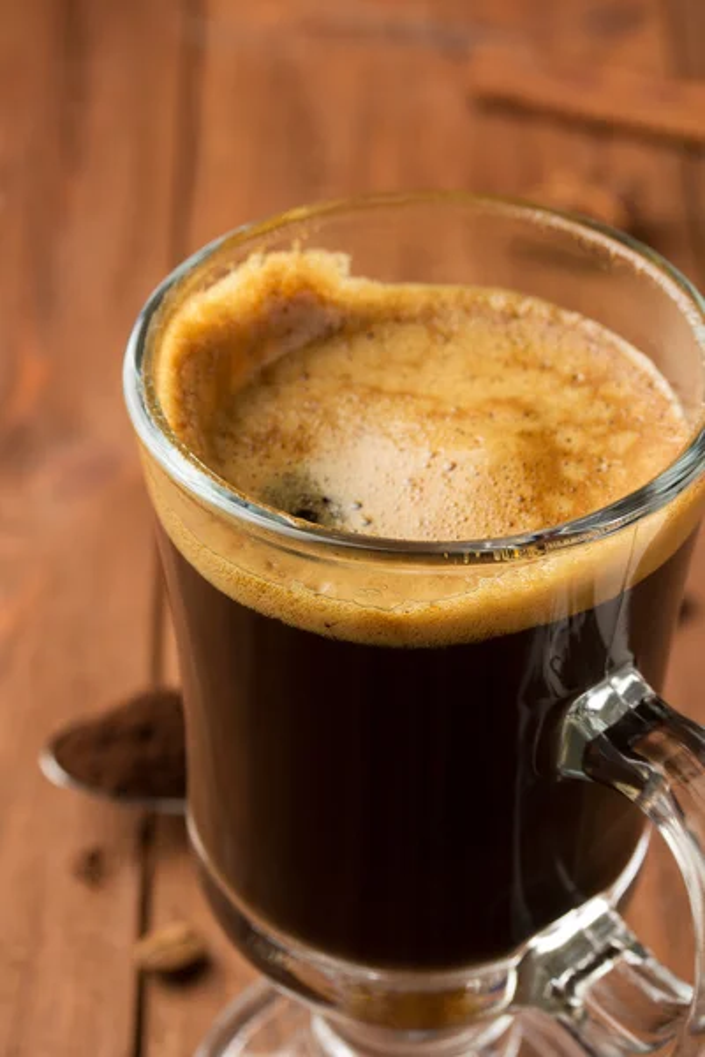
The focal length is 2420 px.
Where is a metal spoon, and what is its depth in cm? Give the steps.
Location: (126, 754)
Edges: (39, 765), (184, 746)
Apparent size = √((184 - 39)² + (765 - 746)²) = 146 px
Real size ≈ 2.6 cm
Depth = focal length · real size / apparent size = 2420 · 2.6 / 146 = 43.1 cm
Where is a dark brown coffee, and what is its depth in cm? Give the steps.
Location: (406, 654)
Edges: (400, 289), (411, 966)
Apparent size = √((411 - 400)² + (966 - 289)²) = 677 px
Real size ≈ 9.4 cm
Depth = focal length · real size / apparent size = 2420 · 9.4 / 677 = 33.6 cm
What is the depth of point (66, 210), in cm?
56.4
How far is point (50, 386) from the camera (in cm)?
51.6
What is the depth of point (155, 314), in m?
0.336
